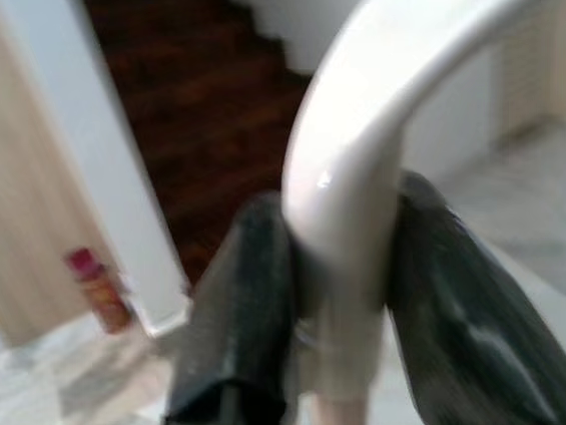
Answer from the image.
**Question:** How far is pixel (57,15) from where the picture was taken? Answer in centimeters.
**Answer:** Pixel (57,15) sits about 85.4 cm away.

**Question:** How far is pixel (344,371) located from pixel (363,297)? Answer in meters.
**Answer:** roughly 0.028 m

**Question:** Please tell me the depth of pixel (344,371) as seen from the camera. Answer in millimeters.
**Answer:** It's roughly 97 mm from the lens.

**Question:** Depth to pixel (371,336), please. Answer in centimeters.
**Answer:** It's roughly 9.2 cm from the lens.

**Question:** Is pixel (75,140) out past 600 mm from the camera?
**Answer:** yes

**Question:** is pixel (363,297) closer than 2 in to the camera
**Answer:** no

